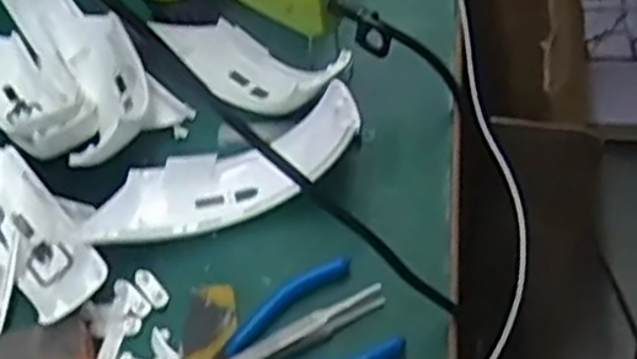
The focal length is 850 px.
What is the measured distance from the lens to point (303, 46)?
50.1cm

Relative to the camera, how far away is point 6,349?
394mm

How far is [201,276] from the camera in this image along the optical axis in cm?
44.7

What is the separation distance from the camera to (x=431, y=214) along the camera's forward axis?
1.656 feet

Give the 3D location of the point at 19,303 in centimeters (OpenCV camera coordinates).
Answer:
(-15.7, 6.5, 43.2)

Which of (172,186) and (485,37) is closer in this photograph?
(172,186)

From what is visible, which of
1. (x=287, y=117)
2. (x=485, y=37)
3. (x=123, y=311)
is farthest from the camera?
(x=485, y=37)

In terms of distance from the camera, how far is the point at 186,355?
1.332 feet

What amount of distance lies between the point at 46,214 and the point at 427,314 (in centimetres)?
21.3

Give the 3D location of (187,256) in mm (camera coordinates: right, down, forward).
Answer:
(-70, 41, 449)

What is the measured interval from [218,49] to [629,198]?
62.8 cm

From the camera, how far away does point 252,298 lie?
0.44 m

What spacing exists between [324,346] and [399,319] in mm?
39

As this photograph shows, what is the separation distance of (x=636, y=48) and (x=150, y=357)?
728mm

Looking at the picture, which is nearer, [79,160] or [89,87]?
[79,160]

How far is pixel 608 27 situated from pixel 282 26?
22.46 inches

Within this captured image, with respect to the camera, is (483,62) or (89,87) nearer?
(89,87)

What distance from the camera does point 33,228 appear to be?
0.46 metres

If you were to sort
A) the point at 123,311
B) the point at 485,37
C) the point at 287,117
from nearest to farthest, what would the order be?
the point at 123,311, the point at 287,117, the point at 485,37

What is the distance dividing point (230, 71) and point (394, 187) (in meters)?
0.13

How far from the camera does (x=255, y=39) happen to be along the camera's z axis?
1.714 feet

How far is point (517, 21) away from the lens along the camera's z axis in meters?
0.84

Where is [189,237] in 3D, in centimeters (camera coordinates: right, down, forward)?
(-6.9, 3.1, 45.0)
